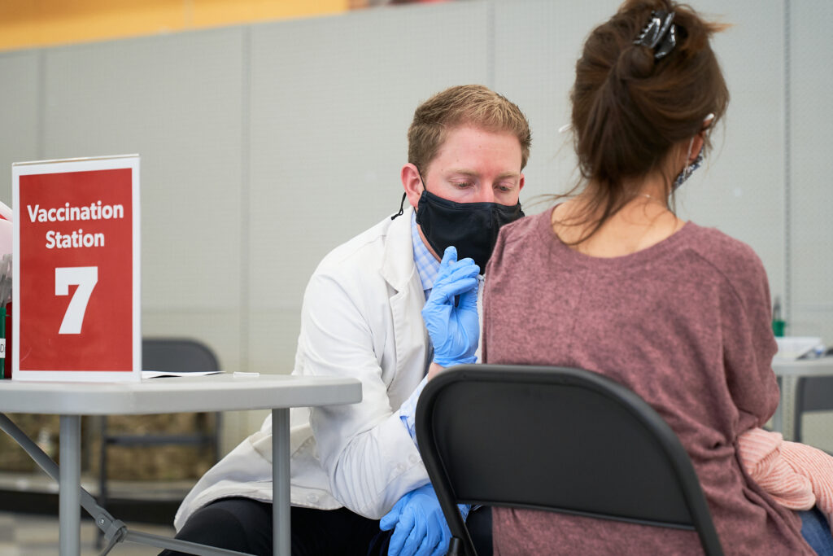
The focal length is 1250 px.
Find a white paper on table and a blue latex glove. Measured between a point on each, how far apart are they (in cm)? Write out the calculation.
White paper on table: pixel (176, 374), depth ≈ 158.4 cm
Blue latex glove: pixel (450, 317), depth ≈ 170.8 cm
Offset in the image plane ≈ 35.5 cm
Depth offset = 170.8 - 158.4 = 12.4 cm
Straight-line distance = sqrt(offset in the image plane^2 + depth offset^2) = sqrt(35.5^2 + 12.4^2) = 37.6 cm
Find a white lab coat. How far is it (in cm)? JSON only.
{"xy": [356, 348], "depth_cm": 175.2}
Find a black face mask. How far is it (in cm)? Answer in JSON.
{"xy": [463, 225], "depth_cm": 178.8}
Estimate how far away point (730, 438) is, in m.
1.341
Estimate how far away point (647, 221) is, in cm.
137.2
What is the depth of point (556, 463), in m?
1.334
